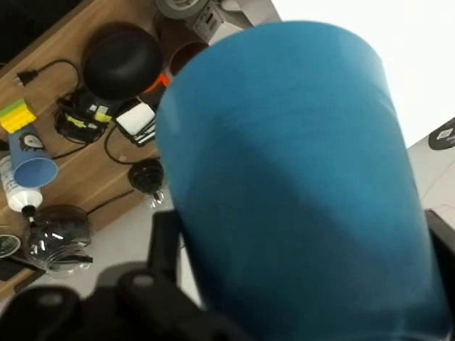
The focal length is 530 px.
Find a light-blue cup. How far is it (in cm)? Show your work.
Location: (284, 155)
Endpoints: (185, 235), (411, 171)
Apparent span = sqrt((411 - 185)^2 + (235 - 171)^2) = 235 px
Physical span ≈ 6.3 cm
Depth = focal length * physical span / apparent span = 530 * 6.3 / 235 = 14.2 cm
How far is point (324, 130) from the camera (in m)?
0.135
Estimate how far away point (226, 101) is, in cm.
14.3
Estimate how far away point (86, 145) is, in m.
1.099
